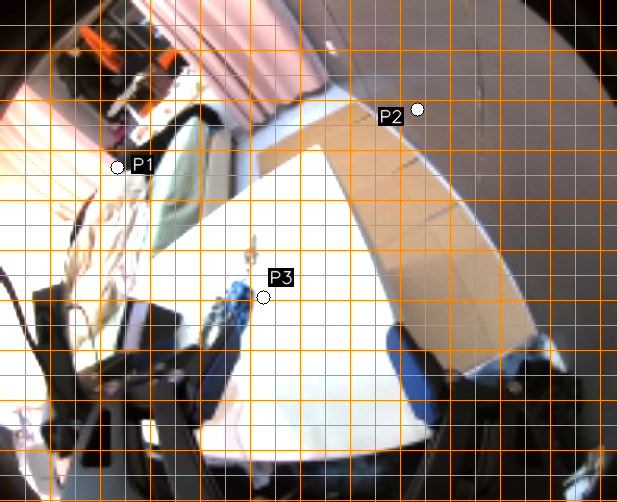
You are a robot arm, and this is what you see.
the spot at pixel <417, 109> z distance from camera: 56.6 cm.
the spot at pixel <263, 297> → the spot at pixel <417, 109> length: 71.6 cm.
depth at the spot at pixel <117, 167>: 132.8 cm.
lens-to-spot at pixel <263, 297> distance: 24.9 cm.
